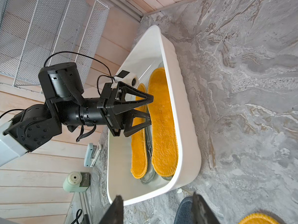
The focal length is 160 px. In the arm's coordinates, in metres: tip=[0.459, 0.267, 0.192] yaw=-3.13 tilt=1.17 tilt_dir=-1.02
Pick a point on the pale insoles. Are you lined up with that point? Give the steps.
Pale insoles: at (149, 178)
Going straight down, the gripper lands at: (273, 200)
Offset right in the image ≈ -0.228 m
Offset up in the image ≈ 0.035 m
Image right, in the arm's axes = (cos(yaw), sin(yaw)) = (cos(-3.13), sin(-3.13)) = (-1.000, -0.012)
Image up, in the arm's axes = (-sin(yaw), cos(yaw)) = (0.012, -1.000)
Move = offset right × image right + offset up × image up = -0.228 × (-1.000, -0.012) + 0.035 × (0.012, -1.000) = (0.228, -0.032) m
Target = tip + move = (0.459, 0.267) + (0.228, -0.032) = (0.687, 0.235) m
Length of the move = √(0.228² + (-0.032)²) = 0.230 m
Lined up (within 0.02 m)? 0.230 ≥ 0.02, so no
